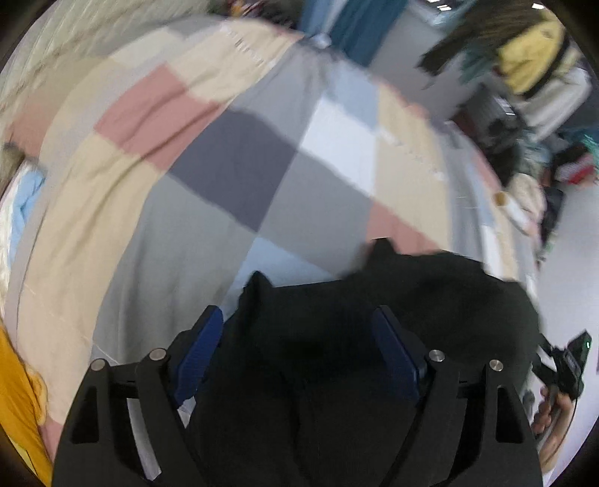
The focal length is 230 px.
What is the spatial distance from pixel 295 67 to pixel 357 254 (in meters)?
0.442

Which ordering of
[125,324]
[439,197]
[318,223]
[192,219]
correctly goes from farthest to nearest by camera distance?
[439,197], [318,223], [192,219], [125,324]

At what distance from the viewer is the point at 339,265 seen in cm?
30.6

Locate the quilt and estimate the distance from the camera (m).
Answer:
[232,176], 0.286 m

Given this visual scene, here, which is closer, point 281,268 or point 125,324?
point 125,324

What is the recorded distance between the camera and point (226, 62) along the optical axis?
0.341 metres

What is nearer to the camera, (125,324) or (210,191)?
(125,324)

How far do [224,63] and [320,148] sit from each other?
0.914 feet

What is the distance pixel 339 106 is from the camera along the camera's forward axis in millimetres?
412

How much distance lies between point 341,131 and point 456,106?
6.927 ft

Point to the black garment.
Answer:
(412,300)

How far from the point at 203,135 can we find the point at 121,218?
168 millimetres

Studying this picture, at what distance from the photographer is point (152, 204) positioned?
228 millimetres

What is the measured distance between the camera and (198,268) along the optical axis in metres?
0.225

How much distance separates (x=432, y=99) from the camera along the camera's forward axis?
154.5 centimetres

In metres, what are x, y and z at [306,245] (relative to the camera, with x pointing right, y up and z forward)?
(0.013, 0.002, 0.297)

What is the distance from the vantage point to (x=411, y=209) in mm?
404

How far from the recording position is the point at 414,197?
0.417 meters

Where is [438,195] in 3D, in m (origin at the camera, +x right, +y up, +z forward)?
(0.328, 0.120, 0.450)
